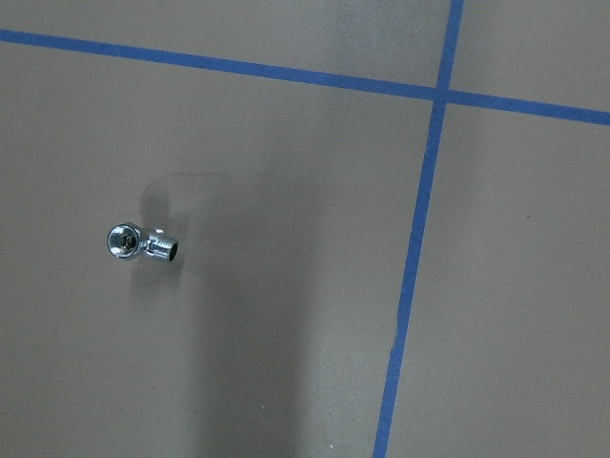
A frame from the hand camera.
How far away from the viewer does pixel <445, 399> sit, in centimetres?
~35.0 centimetres
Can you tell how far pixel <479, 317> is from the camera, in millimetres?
~348 millimetres
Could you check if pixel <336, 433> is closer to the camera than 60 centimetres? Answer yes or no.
Yes
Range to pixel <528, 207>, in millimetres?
~345 millimetres
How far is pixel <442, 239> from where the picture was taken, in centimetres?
~35.0 centimetres
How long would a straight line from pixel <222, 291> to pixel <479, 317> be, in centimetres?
~20.8 centimetres
